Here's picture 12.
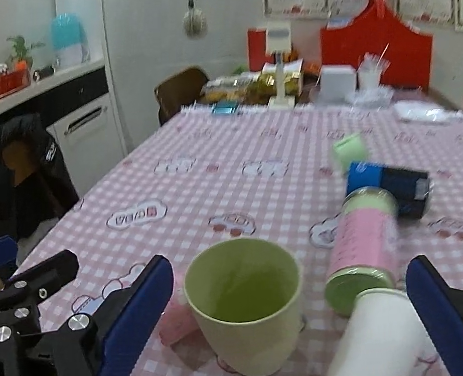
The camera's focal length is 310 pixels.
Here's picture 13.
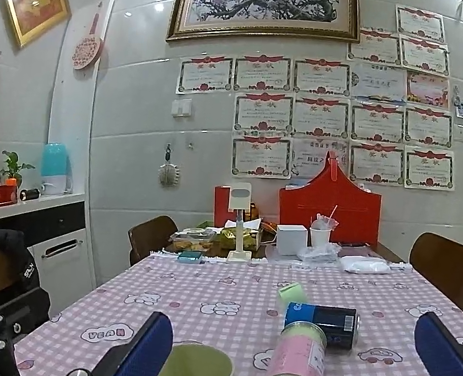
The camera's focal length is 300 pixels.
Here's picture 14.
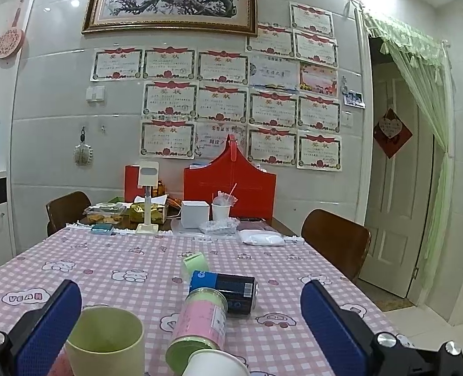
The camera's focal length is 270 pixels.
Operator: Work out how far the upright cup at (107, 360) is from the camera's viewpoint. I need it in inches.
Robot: 6.9 inches.
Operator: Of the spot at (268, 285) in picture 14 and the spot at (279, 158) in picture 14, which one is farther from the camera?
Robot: The spot at (279, 158) in picture 14.
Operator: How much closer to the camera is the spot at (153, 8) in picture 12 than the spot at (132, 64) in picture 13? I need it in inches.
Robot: 10.9 inches.
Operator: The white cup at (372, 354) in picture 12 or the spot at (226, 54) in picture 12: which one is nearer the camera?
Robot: The white cup at (372, 354) in picture 12.
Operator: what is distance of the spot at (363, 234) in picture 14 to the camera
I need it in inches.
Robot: 32.5 inches.
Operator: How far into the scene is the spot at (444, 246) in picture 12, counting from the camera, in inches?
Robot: 12.2 inches.
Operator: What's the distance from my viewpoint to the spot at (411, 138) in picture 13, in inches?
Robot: 49.6 inches.
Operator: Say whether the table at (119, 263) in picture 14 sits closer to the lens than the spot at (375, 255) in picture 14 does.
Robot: Yes.
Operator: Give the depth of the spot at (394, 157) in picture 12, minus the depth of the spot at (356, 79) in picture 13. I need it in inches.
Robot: -31.1 inches.
